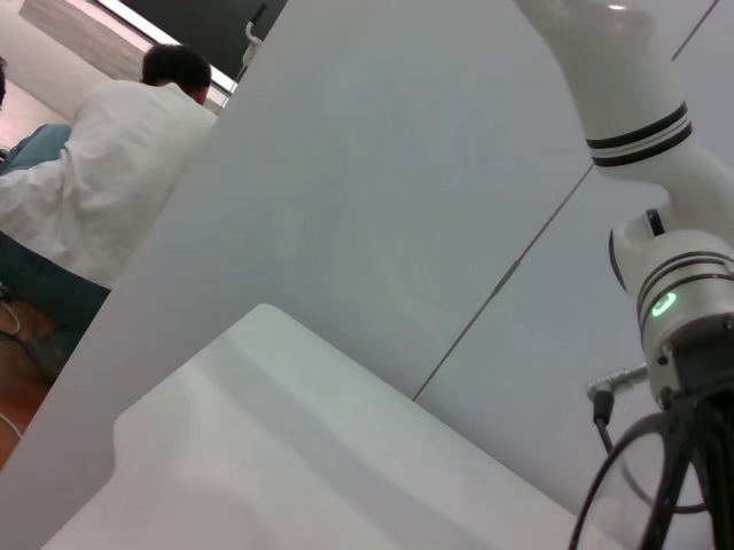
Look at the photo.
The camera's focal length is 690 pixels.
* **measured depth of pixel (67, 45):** 134.1 in
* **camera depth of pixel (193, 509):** 15.4 in
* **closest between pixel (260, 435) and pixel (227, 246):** pixel (260, 435)
